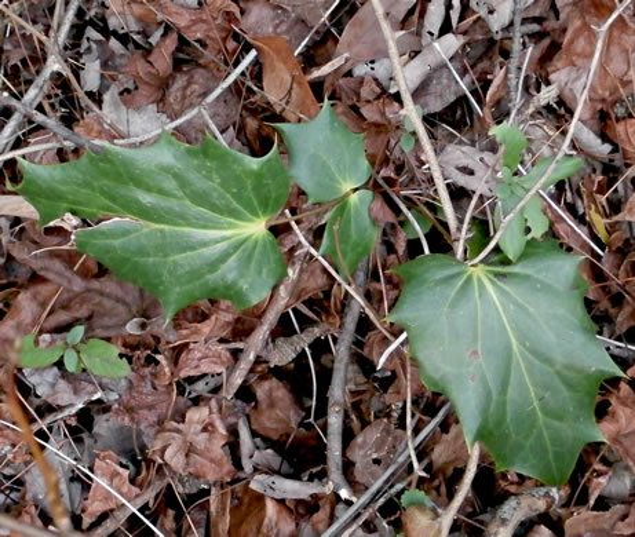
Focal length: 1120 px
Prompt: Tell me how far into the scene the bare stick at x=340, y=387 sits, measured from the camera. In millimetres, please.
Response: 520 mm

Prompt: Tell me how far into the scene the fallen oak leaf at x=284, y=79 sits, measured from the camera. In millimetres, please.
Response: 539 mm

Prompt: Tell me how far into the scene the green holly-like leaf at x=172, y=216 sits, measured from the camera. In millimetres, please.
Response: 464 mm

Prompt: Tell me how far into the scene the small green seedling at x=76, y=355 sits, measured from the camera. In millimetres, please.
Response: 522 mm

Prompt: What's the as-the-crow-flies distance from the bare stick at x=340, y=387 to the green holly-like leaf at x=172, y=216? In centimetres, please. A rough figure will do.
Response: 12 cm

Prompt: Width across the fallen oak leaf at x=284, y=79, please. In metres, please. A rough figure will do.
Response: 0.02 m

